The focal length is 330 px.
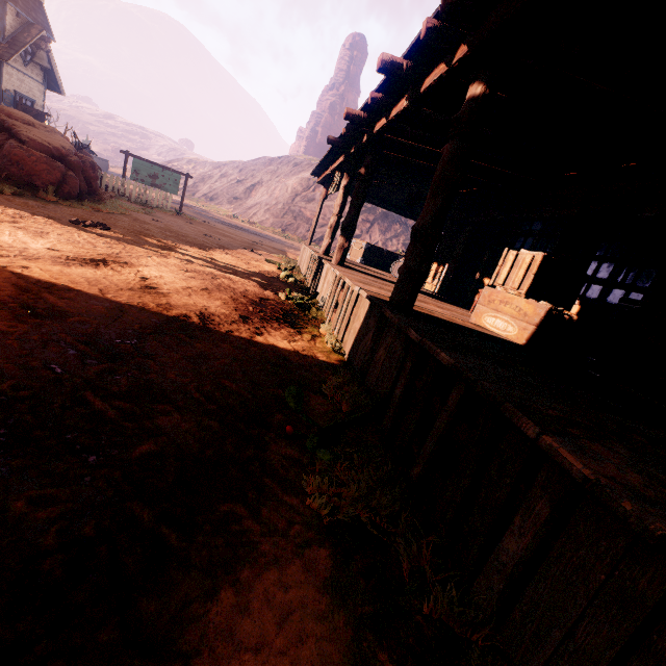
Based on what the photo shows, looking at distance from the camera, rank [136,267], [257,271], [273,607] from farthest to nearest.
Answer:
[257,271]
[136,267]
[273,607]

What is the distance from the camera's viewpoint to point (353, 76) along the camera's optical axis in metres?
72.2

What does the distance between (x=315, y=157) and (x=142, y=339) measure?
73.6 metres

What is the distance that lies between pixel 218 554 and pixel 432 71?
4807mm

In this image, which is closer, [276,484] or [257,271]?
[276,484]

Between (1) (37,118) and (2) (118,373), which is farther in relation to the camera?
(1) (37,118)

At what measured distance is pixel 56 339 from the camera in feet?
8.98

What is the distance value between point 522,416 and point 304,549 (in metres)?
1.25

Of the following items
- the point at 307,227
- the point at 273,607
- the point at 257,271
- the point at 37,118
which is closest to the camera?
the point at 273,607

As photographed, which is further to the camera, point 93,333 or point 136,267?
point 136,267

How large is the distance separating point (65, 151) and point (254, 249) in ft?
22.4

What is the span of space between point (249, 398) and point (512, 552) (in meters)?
2.05

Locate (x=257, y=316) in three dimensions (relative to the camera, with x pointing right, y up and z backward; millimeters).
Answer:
(-1173, 251, -5176)

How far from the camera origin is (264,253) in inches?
578

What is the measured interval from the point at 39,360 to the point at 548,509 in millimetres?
3227

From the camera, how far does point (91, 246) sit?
5.99 metres

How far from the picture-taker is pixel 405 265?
3.65m

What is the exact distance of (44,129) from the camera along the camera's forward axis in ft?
33.8

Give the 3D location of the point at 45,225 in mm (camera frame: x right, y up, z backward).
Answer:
(-5471, 2048, -6332)

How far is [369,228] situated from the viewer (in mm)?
43688

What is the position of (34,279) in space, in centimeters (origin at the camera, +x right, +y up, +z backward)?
(-337, 61, -377)

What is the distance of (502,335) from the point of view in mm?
4652

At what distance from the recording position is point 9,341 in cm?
247
